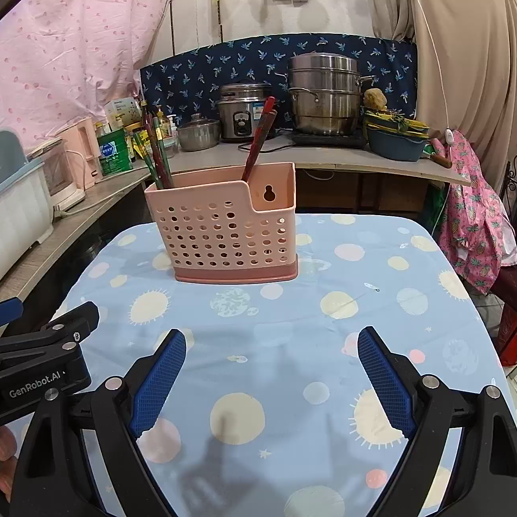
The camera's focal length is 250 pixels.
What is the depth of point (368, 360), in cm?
10.2
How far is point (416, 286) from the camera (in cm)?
30.8
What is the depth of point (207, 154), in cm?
83.7
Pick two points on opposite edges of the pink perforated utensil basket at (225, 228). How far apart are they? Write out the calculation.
Actual size ≈ 16.1 cm
Opposite edges: (218, 168), (227, 283)
Size in the image = sqrt((227 - 218)^2 + (283 - 168)^2) = 115 px
